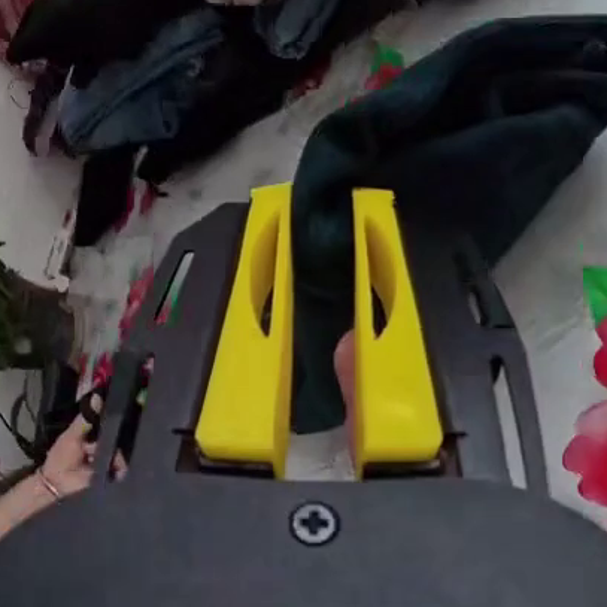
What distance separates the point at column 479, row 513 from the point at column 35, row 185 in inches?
About 67.0 in

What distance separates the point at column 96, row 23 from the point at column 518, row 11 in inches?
About 23.5 in

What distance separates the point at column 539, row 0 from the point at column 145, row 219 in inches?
About 34.2 in

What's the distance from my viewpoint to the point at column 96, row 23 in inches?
About 19.5 in

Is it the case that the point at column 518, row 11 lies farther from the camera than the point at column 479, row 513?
Yes

